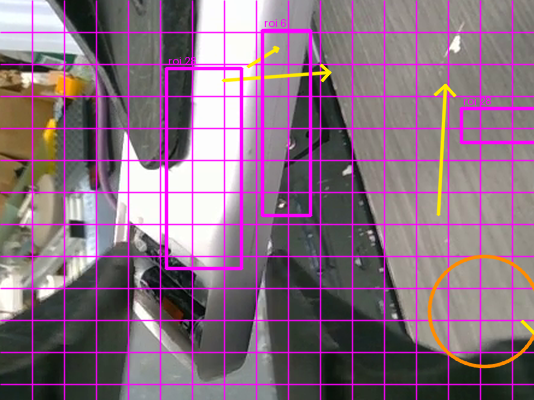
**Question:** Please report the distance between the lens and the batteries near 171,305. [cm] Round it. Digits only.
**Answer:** 13

